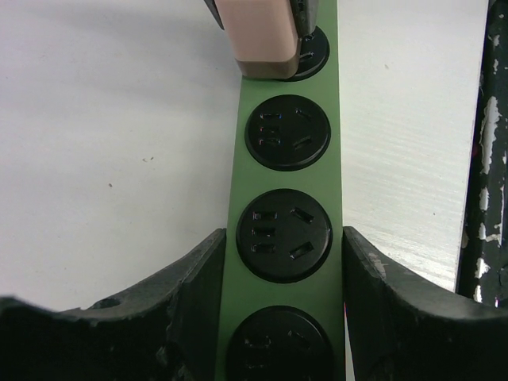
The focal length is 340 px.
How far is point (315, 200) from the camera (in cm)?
13.4
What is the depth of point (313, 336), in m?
0.116
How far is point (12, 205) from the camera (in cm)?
16.9
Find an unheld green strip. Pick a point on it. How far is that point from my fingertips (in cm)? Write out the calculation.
Where the fingertips would meet: at (285, 234), depth ≈ 14.9 cm
Unheld green strip: at (250, 294), depth ≈ 12.5 cm
Ahead = object depth − fingertip depth = 12.5 − 14.9 = -2.4 cm
Right of the fingertips ≈ -1.2 cm
Down from the fingertips ≈ 1.9 cm
Distance = √(ahead² + right² + down²) = √((-2.4)² + (-1.2)² + 1.9²) = 3.3 cm
